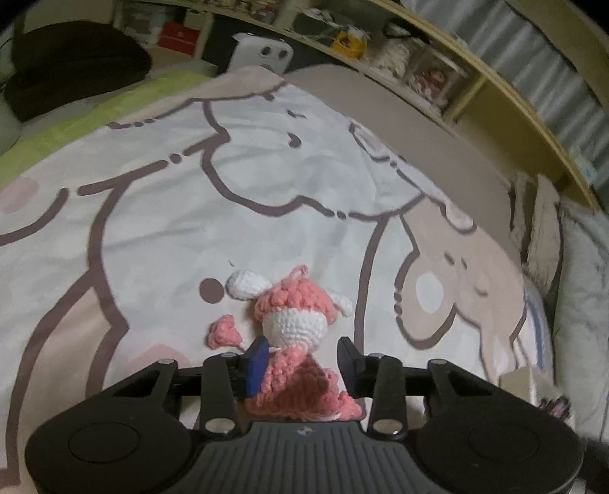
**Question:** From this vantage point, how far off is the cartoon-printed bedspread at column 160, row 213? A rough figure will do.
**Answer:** about 8 inches

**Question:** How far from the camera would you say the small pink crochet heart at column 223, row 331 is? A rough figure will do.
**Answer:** about 7 inches

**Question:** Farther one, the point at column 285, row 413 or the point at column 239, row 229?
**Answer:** the point at column 239, row 229

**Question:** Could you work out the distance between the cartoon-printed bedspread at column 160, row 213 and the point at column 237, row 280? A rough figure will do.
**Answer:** about 3 inches

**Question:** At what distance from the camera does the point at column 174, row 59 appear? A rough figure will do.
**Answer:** about 32 inches

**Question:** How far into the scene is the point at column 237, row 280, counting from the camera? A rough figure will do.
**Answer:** about 8 inches

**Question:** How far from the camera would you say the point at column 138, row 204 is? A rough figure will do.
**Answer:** about 8 inches

